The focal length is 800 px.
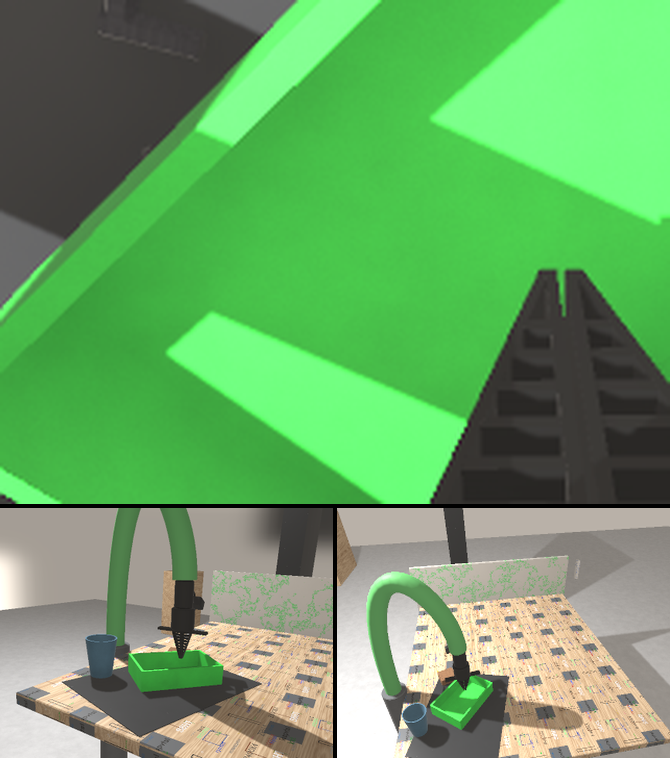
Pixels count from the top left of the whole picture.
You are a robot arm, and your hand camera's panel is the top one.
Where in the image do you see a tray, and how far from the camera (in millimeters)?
(561, 130), 167 millimeters

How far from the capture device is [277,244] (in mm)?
195

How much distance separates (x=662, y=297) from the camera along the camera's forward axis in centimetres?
18.6

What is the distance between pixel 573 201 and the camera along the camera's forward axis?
17.6 cm

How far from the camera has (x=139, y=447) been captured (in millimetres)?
206
